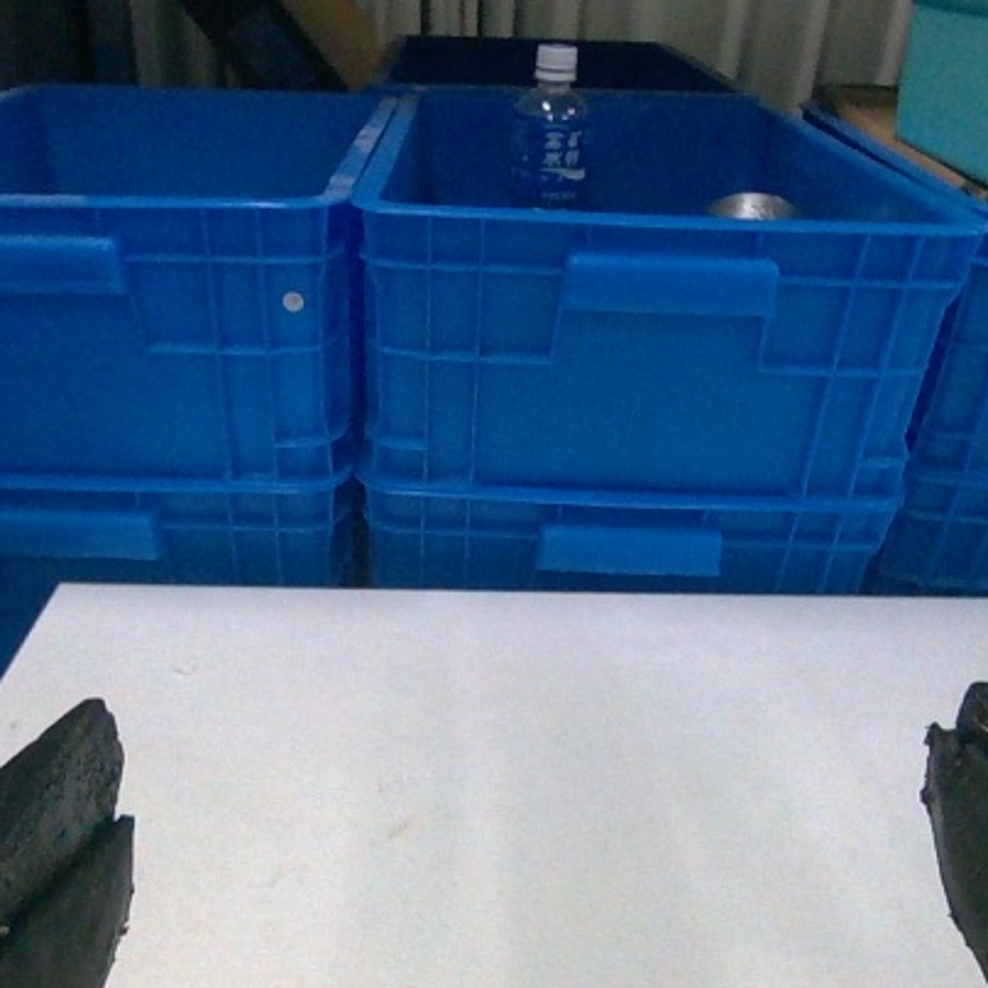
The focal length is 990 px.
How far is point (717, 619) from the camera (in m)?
0.55
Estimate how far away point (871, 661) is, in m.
0.52
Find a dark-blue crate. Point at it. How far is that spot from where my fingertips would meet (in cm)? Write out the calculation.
Where the fingertips would meet: pixel (534, 736), depth ≈ 10.0 cm
Dark-blue crate: pixel (632, 343), depth ≈ 51.3 cm
Ahead = object depth - fingertip depth = 51.3 - 10.0 = 41.3 cm
Right of the fingertips ≈ 8.6 cm
Down from the fingertips ≈ -11.1 cm
Distance = √(ahead² + right² + down²) = √(41.3² + 8.6² + (-11.1)²) = 43.6 cm
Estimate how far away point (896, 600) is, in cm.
56.9
